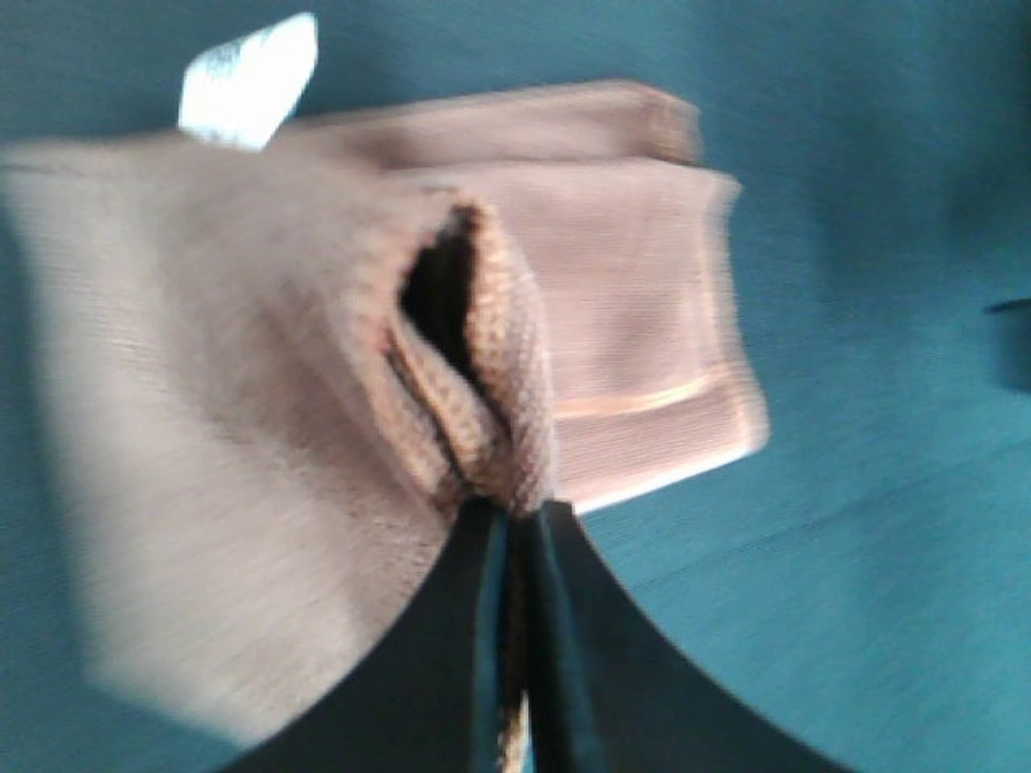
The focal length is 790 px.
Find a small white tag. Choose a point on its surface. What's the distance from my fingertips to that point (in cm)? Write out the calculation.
Where the fingertips would meet: pixel (512, 560), depth ≈ 12.1 cm
Small white tag: pixel (247, 73), depth ≈ 21.1 cm
Ahead = object depth - fingertip depth = 21.1 - 12.1 = 9.0 cm
Right of the fingertips ≈ -7.0 cm
Down from the fingertips ≈ -10.5 cm
Straight-line distance = sqrt(ahead^2 + right^2 + down^2) = sqrt(9.0^2 + (-7.0)^2 + (-10.5)^2) = 15.5 cm
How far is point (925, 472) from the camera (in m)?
0.319
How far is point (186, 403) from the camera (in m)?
0.204
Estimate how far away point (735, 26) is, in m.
0.276
